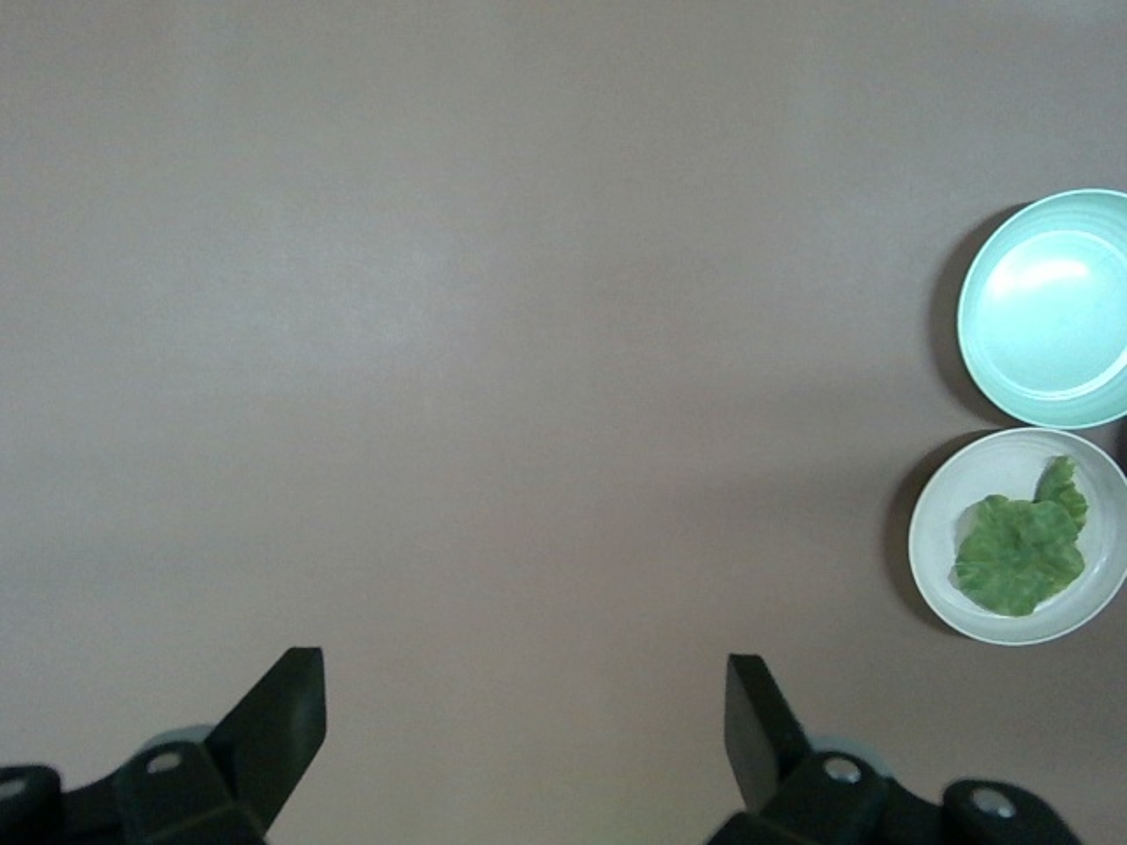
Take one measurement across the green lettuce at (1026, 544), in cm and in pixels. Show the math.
Physical size ≈ 10.6 cm
Opposite edges: (998, 494), (1054, 594)
Size in pixels = √((1054 - 998)² + (594 - 494)²) = 115 px
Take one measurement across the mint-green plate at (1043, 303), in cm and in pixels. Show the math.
Physical size ≈ 18.7 cm
Opposite edges: (1042, 199), (1042, 425)
Size in pixels = 425 - 199 = 226 px
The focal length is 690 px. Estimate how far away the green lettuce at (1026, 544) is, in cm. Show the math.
Distance from the camera = focal length × physical size / size in pixels = 690 × 10.6 / 115 = 63.6 cm
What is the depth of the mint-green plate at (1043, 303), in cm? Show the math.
Distance from the camera = focal length × physical size / size in pixels = 690 × 18.7 / 226 = 57.1 cm
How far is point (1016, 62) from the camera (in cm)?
56.2
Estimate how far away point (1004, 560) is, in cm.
60.7
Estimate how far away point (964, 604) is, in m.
0.617
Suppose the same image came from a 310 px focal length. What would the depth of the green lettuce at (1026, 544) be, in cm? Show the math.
Distance from the camera = focal length × physical size / size in pixels = 310 × 10.6 / 115 = 28.6 cm
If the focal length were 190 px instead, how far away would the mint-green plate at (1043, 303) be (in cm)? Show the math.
Distance from the camera = focal length × physical size / size in pixels = 190 × 18.7 / 226 = 15.7 cm
